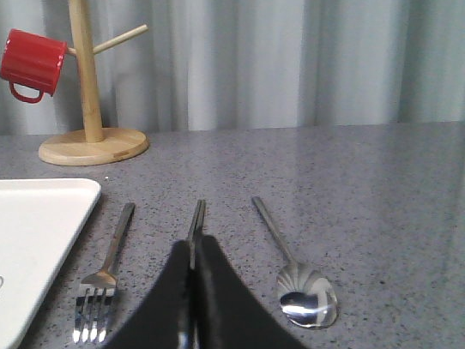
**Question:** Compute the distance between the fingertips and the chopsticks @ <196, 216>.
[A] 273 millimeters
[B] 476 millimeters
**Answer:** [A]

